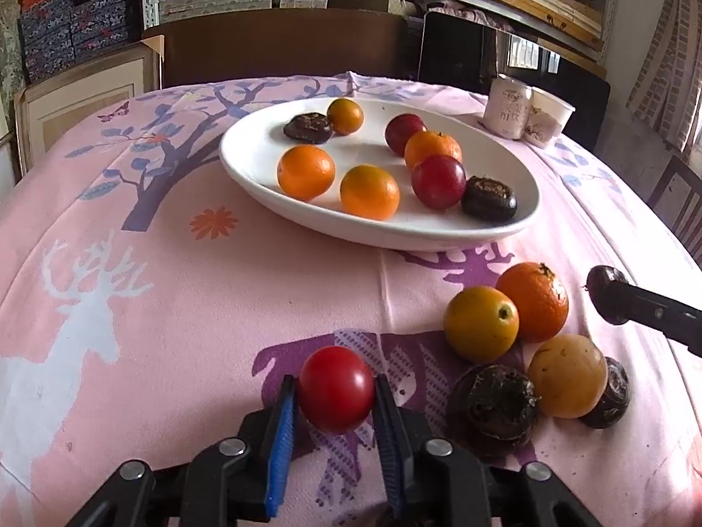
<question>Someone wants to drag the yellow fruit at x=480, y=322 to the pink deer-print cloth at x=133, y=302. Do they drag it right or left in the picture?</question>
<answer>Left.</answer>
<question>Toward the white plate at x=253, y=145: must the yellow fruit at x=480, y=322 shift left or right in the frame?</question>
<answer>Left.</answer>
<question>Against the white plate at x=253, y=145 as a reference, what is the depth of the red round fruit at x=333, y=385 relative to the camera? Answer farther or closer.</question>
<answer>Closer.</answer>
